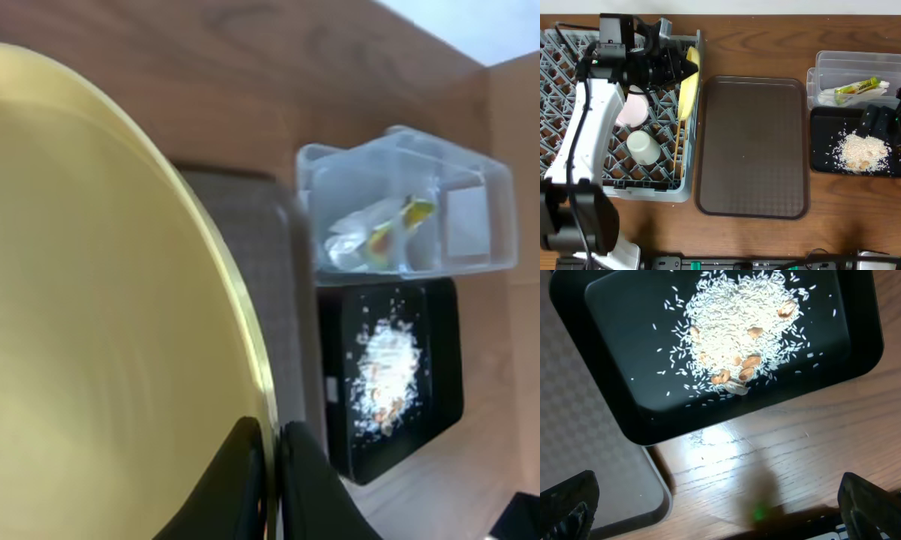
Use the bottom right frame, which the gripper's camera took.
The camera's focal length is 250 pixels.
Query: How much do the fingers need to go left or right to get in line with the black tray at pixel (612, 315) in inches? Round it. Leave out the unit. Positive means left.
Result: +4
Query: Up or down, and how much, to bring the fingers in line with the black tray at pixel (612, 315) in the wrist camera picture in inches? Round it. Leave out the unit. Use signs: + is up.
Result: +2
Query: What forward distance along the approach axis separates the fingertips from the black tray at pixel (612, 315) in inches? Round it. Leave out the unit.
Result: 8
